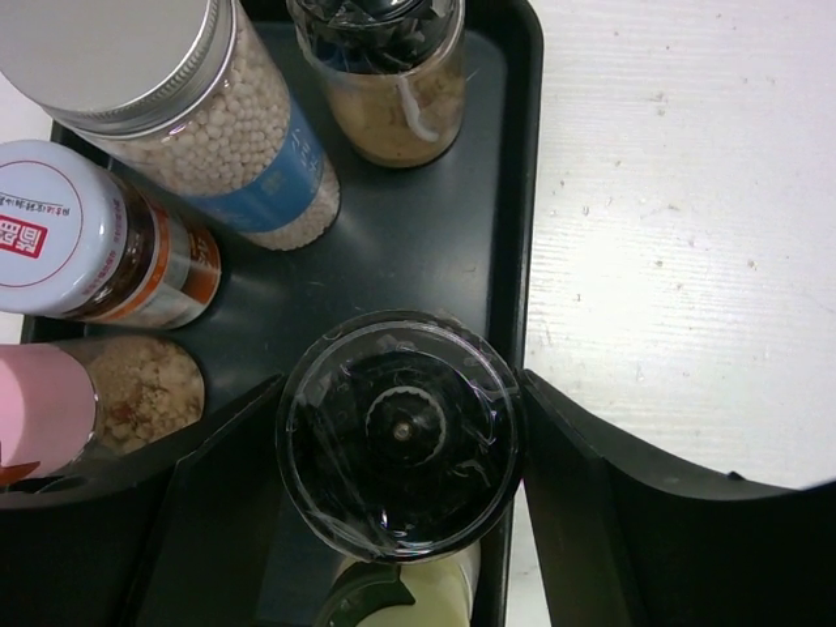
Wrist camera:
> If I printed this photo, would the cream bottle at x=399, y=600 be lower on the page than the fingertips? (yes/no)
Yes.
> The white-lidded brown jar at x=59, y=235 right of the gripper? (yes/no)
No
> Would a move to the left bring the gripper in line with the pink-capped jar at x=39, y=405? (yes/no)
Yes
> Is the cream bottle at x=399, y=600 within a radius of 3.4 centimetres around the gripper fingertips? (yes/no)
No
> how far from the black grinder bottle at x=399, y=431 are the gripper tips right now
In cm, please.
The gap is 3.0 centimetres.
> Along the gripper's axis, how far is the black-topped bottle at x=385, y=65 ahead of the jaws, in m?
0.099 metres from the fingertips.
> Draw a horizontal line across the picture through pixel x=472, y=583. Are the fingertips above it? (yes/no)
Yes.
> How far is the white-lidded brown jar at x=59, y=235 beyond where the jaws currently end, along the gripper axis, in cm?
Approximately 5.3 centimetres.
